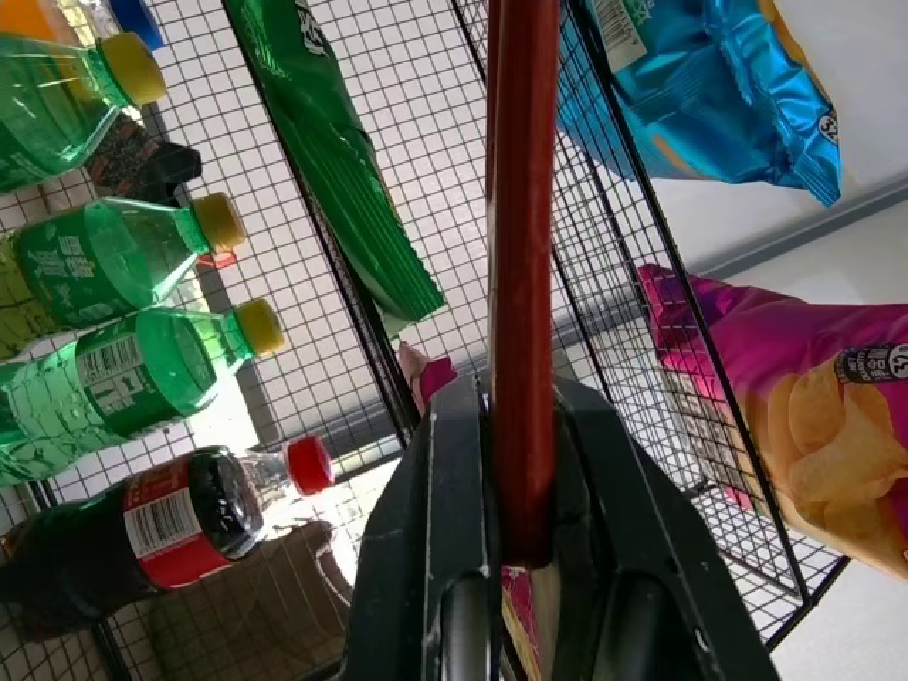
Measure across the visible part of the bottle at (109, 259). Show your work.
True size ≈ 5.6 cm
Opposite edges: (89, 204), (128, 312)
Size in the image = sqrt((128 - 89)^2 + (312 - 204)^2) = 115 px
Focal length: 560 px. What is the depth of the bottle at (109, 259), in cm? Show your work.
Depth = focal length * true size / size in the image = 560 * 5.6 / 115 = 27.3 cm
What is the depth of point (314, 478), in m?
0.277
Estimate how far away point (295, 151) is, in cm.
15.8
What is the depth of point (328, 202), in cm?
15.8
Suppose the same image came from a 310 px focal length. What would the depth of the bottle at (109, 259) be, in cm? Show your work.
Depth = focal length * true size / size in the image = 310 * 5.6 / 115 = 15.1 cm
